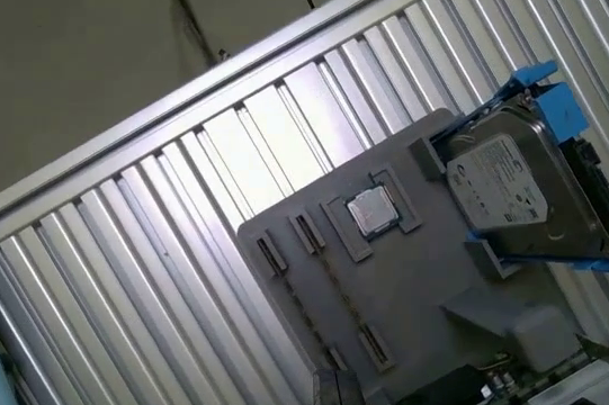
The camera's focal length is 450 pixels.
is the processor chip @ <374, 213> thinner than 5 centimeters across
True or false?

True.

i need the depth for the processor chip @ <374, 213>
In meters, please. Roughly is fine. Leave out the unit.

0.36

